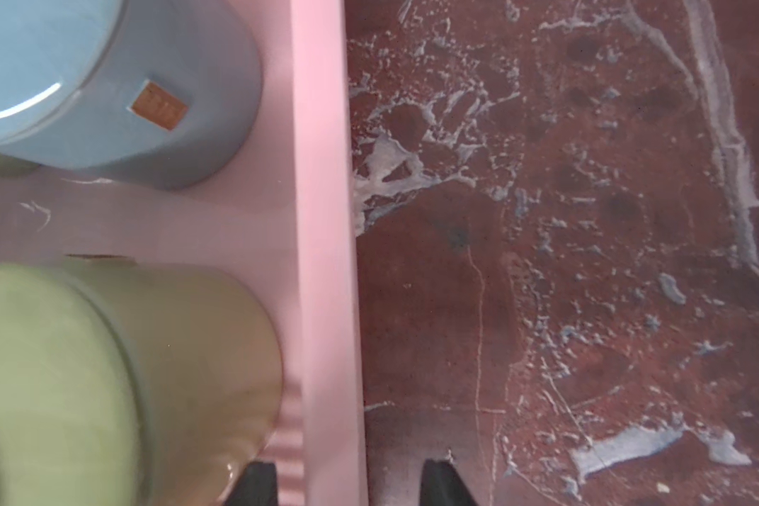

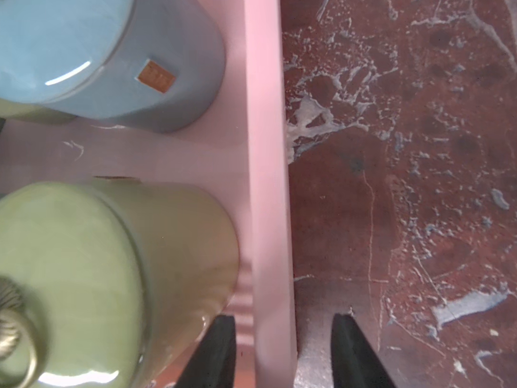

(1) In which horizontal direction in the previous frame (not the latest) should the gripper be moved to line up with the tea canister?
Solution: left
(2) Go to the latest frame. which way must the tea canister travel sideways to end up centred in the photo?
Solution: right
